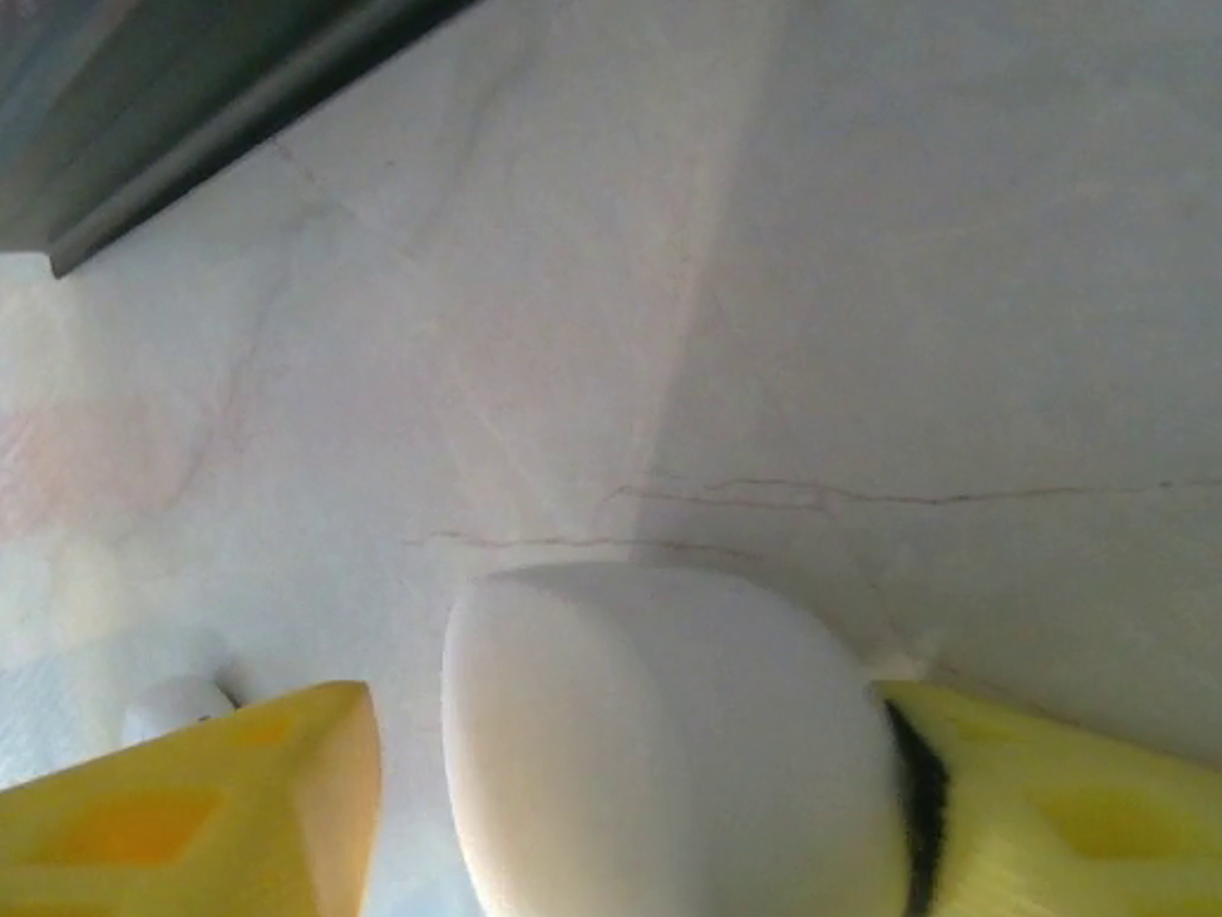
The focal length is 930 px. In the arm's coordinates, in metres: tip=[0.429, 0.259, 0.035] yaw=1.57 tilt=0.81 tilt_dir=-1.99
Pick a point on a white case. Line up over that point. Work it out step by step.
White case: at (664, 685)
Spot straight below the gripper: (619, 731)
Error right in the image ~ 0.011 m
Error up in the image ~ 0.012 m
Image right, in the arm's axes = (cos(yaw), sin(yaw)) = (cos(1.57), sin(1.57)) = (0.001, 1.000)
Image up, in the arm's axes = (-sin(yaw), cos(yaw)) = (-1.000, 0.001)
Move = error right * image right + error up * image up = 0.011 * (0.001, 1.000) + 0.012 * (-1.000, 0.001) = (-0.012, 0.011) m
Target = tip + move = (0.429, 0.259) + (-0.012, 0.011) = (0.417, 0.270) m
Distance to move = sqrt((-0.012)**2 + 0.011**2) = 0.016 m
Lined up before moving (within 0.02 m)? 0.016 < 0.02, so yes
